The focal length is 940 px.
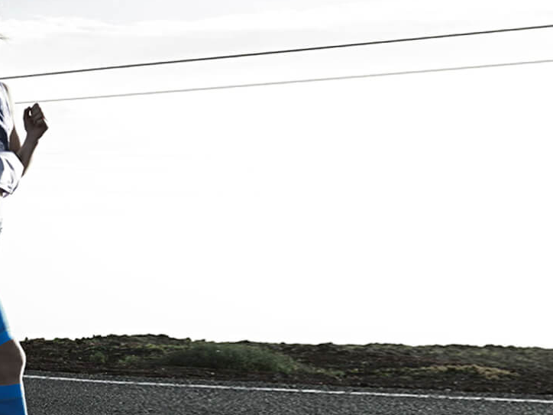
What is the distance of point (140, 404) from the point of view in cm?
632

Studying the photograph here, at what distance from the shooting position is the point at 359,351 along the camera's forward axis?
10343 mm

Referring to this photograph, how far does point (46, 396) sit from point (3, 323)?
10.7 ft

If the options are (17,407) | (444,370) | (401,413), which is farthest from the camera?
(444,370)

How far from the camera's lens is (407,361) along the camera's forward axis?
9499 mm

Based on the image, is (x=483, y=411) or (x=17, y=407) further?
(x=483, y=411)

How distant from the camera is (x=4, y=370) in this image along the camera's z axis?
351 cm

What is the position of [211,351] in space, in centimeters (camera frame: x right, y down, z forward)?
(-63, 140, 912)

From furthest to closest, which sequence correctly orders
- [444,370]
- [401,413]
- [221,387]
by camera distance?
[444,370], [221,387], [401,413]

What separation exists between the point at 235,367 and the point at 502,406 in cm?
304

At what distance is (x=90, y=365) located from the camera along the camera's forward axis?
871 centimetres

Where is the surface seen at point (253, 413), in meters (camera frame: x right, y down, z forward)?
(-0.15, 1.32, 5.97)

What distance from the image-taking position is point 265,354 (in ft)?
29.4

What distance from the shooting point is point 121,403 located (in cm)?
635

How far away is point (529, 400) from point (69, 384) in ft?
11.3

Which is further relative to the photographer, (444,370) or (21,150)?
(444,370)

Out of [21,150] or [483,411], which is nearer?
[21,150]

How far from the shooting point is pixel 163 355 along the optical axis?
31.7ft

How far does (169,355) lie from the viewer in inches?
366

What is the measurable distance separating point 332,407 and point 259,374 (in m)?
2.18

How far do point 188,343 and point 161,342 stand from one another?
46cm

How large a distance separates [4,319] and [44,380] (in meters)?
4.02

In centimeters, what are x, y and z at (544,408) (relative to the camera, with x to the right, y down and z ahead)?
(177, 133, 624)
